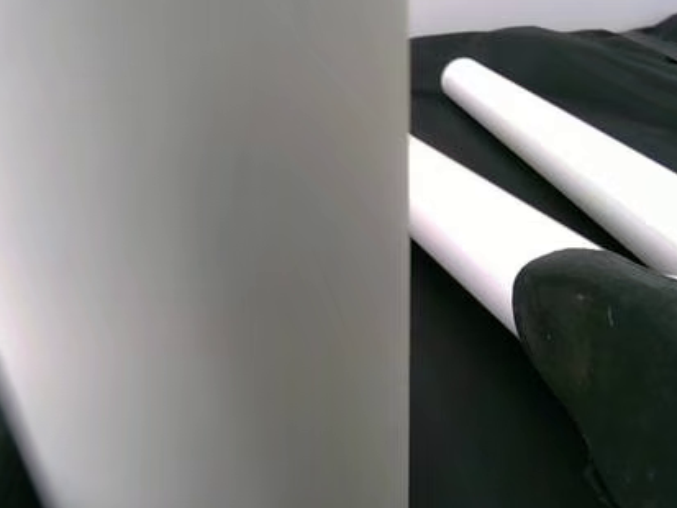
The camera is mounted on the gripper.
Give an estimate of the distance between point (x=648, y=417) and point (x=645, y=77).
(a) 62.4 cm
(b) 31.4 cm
b
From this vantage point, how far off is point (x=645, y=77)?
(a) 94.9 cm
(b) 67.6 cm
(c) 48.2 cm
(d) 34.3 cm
d
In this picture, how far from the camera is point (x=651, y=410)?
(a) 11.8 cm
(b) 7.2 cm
b
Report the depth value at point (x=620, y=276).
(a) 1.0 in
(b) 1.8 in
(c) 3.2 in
c
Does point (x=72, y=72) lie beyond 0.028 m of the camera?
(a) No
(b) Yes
b
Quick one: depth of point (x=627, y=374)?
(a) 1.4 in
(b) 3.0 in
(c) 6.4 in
b
